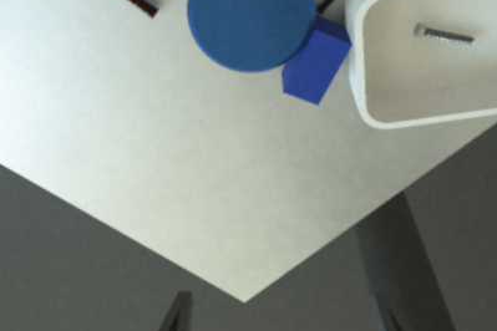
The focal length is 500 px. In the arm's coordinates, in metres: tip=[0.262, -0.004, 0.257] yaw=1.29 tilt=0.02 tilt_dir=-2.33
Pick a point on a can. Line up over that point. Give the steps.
Can: at (250, 5)
Where the gripper would land: (266, 9)
Error right in the image ~ -0.010 m
Error up in the image ~ 0.002 m
Image right, in the arm's axes = (cos(yaw), sin(yaw)) = (cos(1.29), sin(1.29)) = (0.277, 0.961)
Image up, in the arm's axes = (-sin(yaw), cos(yaw)) = (-0.961, 0.277)
Move = error right * image right + error up * image up = -0.010 * (0.277, 0.961) + 0.002 * (-0.961, 0.277) = (-0.005, -0.009) m
Target = tip + move = (0.262, -0.004) + (-0.005, -0.009) = (0.257, -0.013) m
Length of the move = sqrt((-0.005)**2 + (-0.009)**2) = 0.010 m
Lined up already (within 0.02 m)? 0.010 < 0.02, so yes
